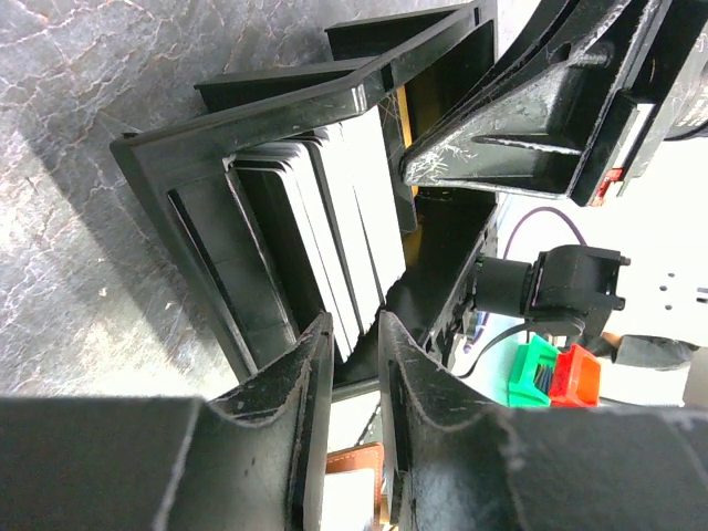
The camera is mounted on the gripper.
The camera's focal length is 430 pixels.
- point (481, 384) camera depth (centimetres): 65.5
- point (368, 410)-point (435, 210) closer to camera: point (435, 210)
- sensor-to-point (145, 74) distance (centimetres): 14.4
